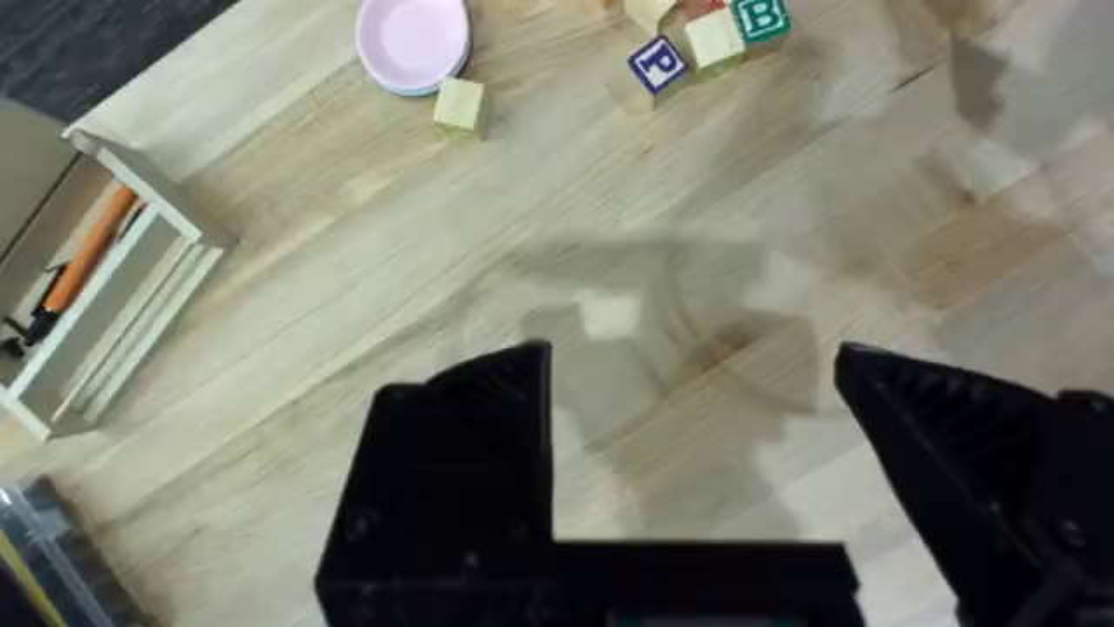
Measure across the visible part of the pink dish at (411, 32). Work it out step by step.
Actual size ≈ 7.9 cm
Edges: (357, 47), (467, 47)
Apparent size = 467 - 357 = 110 px
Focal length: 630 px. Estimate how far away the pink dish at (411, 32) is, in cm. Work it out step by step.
Depth = focal length × actual size / apparent size = 630 × 7.9 / 110 = 45.2 cm
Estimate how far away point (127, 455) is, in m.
0.479
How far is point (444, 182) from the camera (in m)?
0.452
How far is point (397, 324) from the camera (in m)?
0.454
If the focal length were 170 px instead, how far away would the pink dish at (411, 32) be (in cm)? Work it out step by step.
Depth = focal length × actual size / apparent size = 170 × 7.9 / 110 = 12.2 cm
